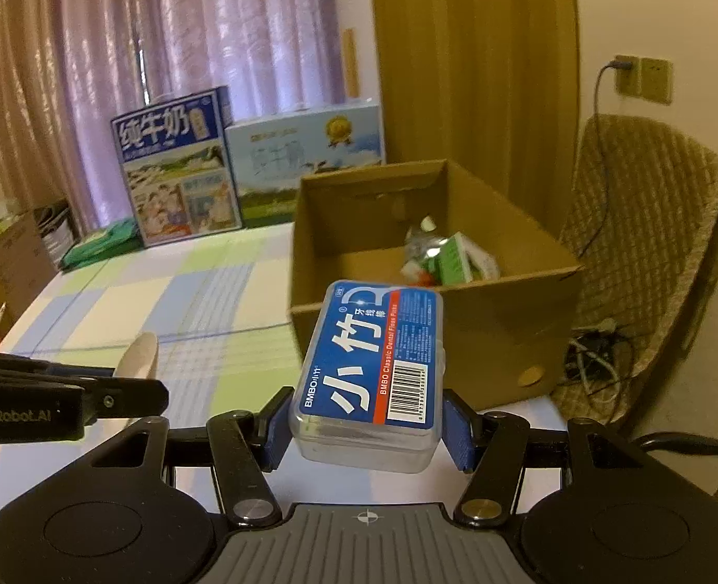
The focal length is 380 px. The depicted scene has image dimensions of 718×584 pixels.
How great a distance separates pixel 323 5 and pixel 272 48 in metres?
0.268

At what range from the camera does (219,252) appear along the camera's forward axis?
0.654 m

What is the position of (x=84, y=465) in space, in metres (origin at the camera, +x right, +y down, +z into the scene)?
(-0.055, 0.034, 0.058)

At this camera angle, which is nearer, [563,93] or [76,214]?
[563,93]

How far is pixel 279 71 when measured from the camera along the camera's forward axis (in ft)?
4.512

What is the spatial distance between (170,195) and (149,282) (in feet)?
0.615

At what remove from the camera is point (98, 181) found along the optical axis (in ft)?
4.768

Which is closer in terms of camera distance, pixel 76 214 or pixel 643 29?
pixel 643 29

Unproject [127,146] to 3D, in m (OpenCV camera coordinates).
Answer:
(-0.435, -0.277, 0.603)

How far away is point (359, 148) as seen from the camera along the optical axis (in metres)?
0.661

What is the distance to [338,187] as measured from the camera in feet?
1.736

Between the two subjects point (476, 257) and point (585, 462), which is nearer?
point (585, 462)

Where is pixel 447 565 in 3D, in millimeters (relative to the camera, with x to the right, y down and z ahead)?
(12, 38, 44)

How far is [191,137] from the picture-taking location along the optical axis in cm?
61.9

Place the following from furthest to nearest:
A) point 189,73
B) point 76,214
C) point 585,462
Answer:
point 76,214, point 189,73, point 585,462

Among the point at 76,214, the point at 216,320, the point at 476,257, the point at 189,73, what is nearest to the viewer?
the point at 476,257

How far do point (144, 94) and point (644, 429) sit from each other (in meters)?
2.034

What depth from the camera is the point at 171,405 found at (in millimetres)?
357

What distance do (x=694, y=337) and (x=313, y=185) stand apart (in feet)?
2.419

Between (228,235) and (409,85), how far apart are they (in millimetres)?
482

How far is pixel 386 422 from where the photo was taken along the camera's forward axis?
4.53 inches

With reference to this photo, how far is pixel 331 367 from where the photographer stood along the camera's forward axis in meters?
0.131

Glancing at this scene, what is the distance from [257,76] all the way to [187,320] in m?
1.283
